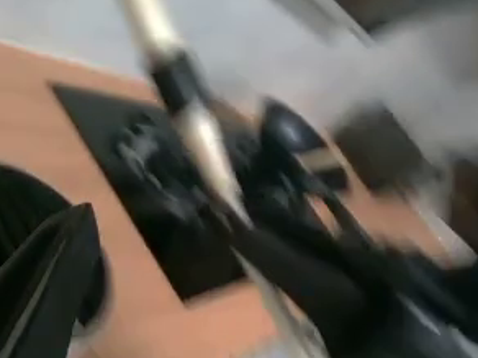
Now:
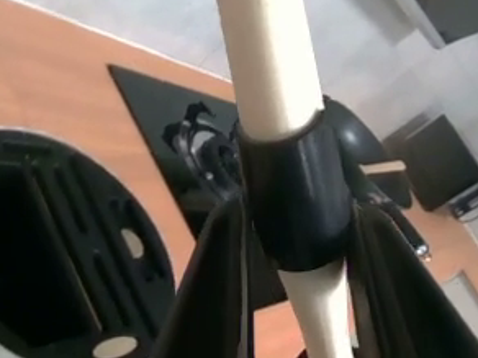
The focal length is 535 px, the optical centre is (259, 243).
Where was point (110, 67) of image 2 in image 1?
[54, 86]
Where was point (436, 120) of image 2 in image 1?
[376, 111]
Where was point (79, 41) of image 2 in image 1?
[23, 63]
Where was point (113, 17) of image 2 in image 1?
[55, 37]
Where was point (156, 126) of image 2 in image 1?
[103, 138]
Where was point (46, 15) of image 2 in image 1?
out of view
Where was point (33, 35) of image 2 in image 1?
out of view
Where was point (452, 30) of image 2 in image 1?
[376, 29]
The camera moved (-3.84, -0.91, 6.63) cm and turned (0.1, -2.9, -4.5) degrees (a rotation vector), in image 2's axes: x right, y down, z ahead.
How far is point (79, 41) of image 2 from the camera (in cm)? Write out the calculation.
Match in image 1: (23, 63)
Lens distortion: small
Corrected for the turn = (23, 63) rotated by (-0.1, 2.9, 4.5) degrees = (69, 51)
Disparity in x = 69 - 79 = -10 px
Pixels from centre = 69 - 259 = -190 px
Depth = (focal length * move right - pixels from centre * move ahead) / disparity = (535 * (-3.84) - (-190) * 6.63) / (-10) = (-2054.4 - (-1259.7)) / (-10) = -794.7 / (-10) = 79.5 cm
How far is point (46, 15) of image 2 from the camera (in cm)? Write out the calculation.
Match in image 1: out of view, so can't triangulate
Depth ~ 76.8 cm
